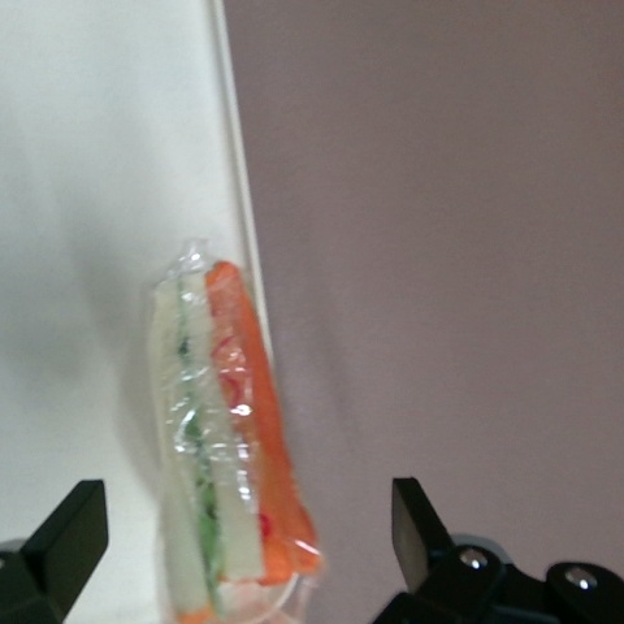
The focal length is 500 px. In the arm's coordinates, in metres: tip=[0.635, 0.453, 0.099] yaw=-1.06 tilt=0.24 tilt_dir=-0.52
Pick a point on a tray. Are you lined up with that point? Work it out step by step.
Tray: at (52, 142)
Where the gripper would land: (246, 467)
Error right in the picture: about -0.081 m
Error up in the picture: about 0.137 m
Picture right, in the arm's axes = (cos(yaw), sin(yaw)) = (cos(-1.06), sin(-1.06)) = (0.489, -0.872)
Picture up, in the arm's axes = (-sin(yaw), cos(yaw)) = (0.872, 0.489)
Move = error right * picture right + error up * picture up = -0.081 * (0.489, -0.872) + 0.137 * (0.872, 0.489) = (0.080, 0.138) m
New position = tip + move = (0.635, 0.453) + (0.080, 0.138) = (0.715, 0.591) m
Distance to move = sqrt(0.080^2 + 0.138^2) = 0.160 m
Lined up (within 0.02 m)? 0.160 >= 0.02, so no
